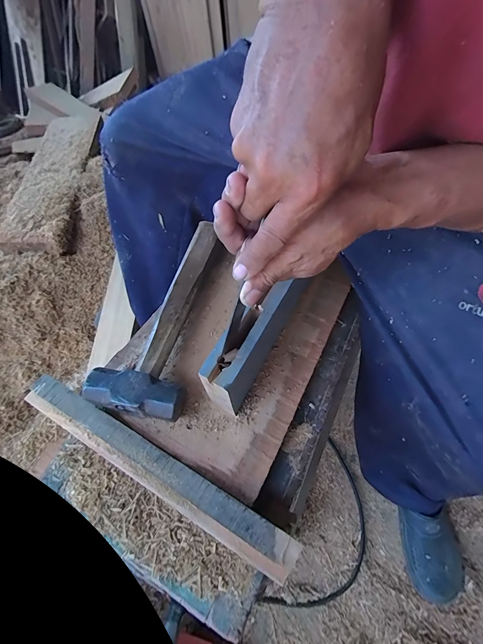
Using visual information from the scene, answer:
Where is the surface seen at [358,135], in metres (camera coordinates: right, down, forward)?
(0.060, -0.096, 0.156)

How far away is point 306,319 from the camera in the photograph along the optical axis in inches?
16.12

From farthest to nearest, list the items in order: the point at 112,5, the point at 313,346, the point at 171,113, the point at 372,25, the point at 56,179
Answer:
the point at 112,5, the point at 56,179, the point at 171,113, the point at 313,346, the point at 372,25

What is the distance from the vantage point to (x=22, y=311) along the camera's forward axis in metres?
0.73

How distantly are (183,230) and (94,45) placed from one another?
176.1 centimetres

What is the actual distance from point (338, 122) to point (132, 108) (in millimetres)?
426

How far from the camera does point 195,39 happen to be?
1.41 metres

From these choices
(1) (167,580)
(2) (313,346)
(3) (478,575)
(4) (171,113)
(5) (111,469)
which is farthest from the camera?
(3) (478,575)

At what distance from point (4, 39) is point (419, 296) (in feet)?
9.38

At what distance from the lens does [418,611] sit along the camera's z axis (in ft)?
1.92

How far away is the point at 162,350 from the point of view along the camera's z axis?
355mm

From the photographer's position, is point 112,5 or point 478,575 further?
point 112,5

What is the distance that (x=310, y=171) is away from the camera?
160 millimetres

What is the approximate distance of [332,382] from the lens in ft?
1.25

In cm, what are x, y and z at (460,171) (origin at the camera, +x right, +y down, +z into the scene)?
(15.7, -10.8, 21.8)

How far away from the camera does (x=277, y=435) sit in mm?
327

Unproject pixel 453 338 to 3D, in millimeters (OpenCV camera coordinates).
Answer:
(213, 16, 306)

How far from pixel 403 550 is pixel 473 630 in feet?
0.50

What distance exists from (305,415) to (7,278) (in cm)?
78.1

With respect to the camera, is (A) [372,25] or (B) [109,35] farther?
(B) [109,35]

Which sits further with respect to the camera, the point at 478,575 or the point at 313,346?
the point at 478,575

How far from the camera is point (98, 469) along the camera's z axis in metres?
0.34

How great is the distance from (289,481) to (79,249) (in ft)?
2.55
